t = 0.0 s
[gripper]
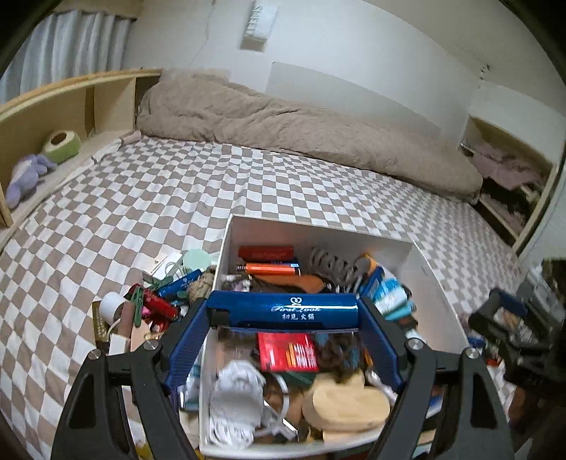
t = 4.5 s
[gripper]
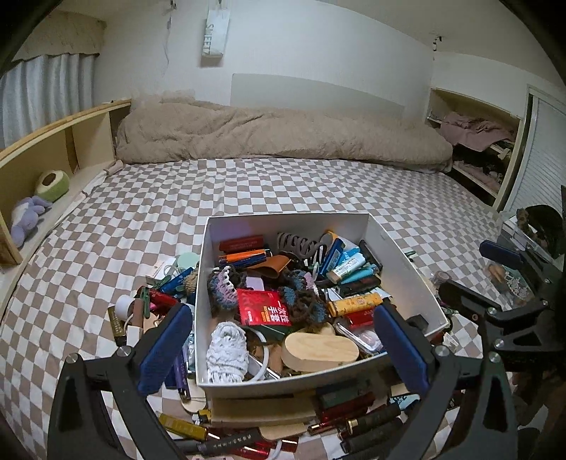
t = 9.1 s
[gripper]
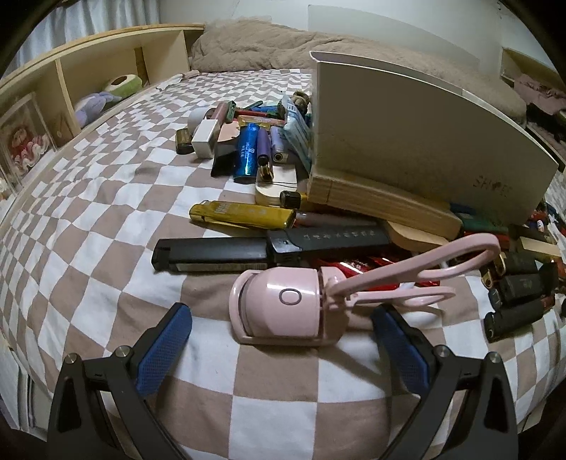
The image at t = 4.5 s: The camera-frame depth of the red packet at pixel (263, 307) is 26.7 centimetres.
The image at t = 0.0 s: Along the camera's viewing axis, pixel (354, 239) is 31.6 centimetres out.
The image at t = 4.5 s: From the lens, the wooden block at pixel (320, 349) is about 22.1 centimetres away.
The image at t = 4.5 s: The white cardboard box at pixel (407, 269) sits 30.1 centimetres from the camera.
